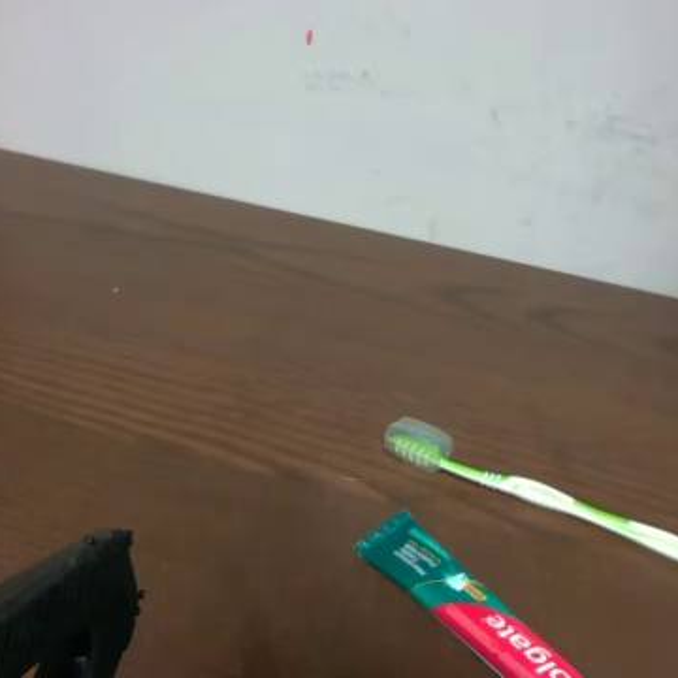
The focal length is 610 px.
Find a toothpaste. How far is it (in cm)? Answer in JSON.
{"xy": [400, 548], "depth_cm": 29.0}
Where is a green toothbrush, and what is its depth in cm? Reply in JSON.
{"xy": [417, 441], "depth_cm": 35.4}
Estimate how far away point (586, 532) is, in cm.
33.0
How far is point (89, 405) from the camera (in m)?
0.349
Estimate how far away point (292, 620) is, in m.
0.260
